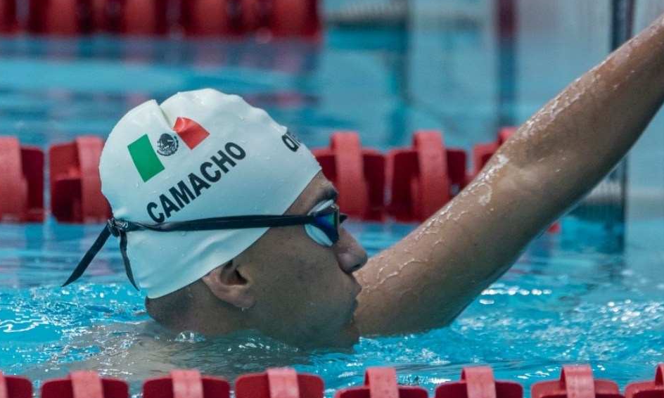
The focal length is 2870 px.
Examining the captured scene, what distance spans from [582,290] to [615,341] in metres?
0.96

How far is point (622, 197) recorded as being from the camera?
8.32 meters

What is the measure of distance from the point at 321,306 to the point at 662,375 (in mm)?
639

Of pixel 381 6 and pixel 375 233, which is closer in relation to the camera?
pixel 375 233

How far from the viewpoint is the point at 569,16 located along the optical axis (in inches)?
390

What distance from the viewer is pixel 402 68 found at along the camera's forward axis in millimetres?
14827

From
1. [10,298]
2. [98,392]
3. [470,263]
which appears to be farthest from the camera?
[10,298]

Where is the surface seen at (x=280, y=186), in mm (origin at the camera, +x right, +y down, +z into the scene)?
(-89, -21, 4914)

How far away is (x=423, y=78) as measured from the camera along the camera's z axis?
45.3ft

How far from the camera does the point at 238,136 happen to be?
4937 millimetres

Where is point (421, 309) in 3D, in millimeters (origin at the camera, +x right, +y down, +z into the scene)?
(169, 209, 5423)

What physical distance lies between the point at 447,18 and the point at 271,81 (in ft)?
3.19

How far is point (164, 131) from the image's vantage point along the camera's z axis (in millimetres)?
4866

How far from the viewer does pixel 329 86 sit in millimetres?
13334

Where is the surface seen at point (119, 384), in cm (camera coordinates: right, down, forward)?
(-33, 29, 446)

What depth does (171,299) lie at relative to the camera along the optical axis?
4.97 metres

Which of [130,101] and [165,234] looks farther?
[130,101]

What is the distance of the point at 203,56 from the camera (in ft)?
47.3

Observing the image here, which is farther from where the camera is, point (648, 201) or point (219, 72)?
point (219, 72)

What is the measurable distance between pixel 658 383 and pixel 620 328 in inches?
64.1

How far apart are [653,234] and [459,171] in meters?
0.95

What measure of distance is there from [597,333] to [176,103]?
1533mm

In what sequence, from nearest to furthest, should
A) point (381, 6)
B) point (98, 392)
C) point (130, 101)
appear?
point (98, 392)
point (130, 101)
point (381, 6)
